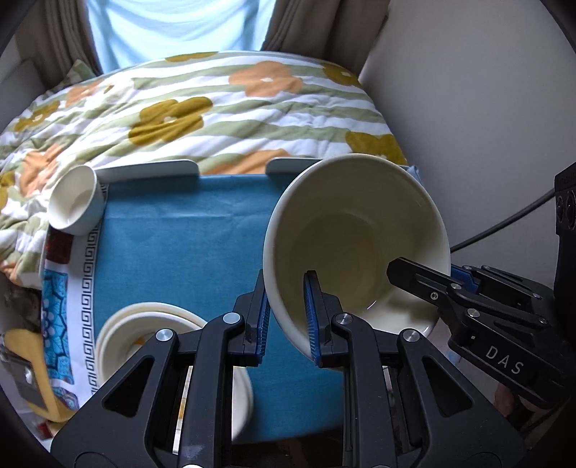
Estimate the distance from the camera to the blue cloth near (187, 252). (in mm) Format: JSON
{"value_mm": 262}

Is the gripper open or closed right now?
Closed around a bowl's rim

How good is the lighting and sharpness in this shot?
The picture is mostly sharp, with daylight coming from the top and darker areas near the bottom.

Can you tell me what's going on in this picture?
A black gripper holds a cream bowl tilted on its side above a table with a blue covering, with other pale bowls on it and a floral-patterned bed or cushioned surface behind.

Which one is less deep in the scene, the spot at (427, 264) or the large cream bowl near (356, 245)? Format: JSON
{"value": "spot at (427, 264)"}

